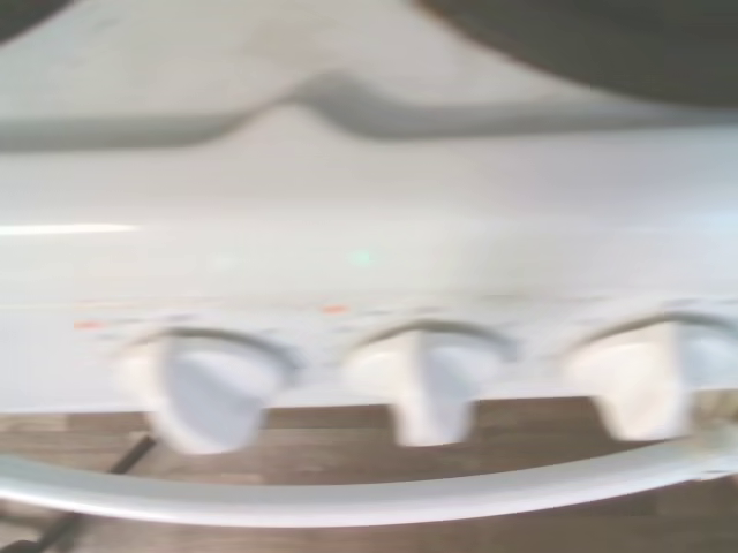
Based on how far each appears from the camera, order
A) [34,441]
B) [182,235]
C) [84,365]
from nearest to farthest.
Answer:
[182,235] → [84,365] → [34,441]

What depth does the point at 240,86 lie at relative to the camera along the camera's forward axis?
0.572ft

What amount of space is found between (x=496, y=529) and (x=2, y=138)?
41.78 inches

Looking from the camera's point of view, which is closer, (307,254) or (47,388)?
(307,254)

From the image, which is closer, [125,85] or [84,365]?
[125,85]

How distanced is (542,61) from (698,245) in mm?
59

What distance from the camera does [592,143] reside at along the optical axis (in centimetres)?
16.4

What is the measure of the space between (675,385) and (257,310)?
0.386 feet

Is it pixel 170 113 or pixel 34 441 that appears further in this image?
pixel 34 441

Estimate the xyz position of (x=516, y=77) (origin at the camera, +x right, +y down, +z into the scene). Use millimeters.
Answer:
(34, -51, 173)

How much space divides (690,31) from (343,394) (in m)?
0.150

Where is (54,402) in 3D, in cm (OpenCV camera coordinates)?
(-11.1, 4.2, 23.9)

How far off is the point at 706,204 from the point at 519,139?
0.153 ft

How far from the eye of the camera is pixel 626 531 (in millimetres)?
1096

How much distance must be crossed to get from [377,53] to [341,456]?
1066mm

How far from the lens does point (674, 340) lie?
19.4 centimetres

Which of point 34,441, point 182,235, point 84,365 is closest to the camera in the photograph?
point 182,235

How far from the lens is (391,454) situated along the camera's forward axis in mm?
1175

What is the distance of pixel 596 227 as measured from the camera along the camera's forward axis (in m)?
0.165

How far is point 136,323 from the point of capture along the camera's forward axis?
0.638 feet

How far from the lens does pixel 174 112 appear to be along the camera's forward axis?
0.572ft

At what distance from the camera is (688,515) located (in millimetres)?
1094

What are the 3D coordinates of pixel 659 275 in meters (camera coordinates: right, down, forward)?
(0.072, -0.001, 0.180)
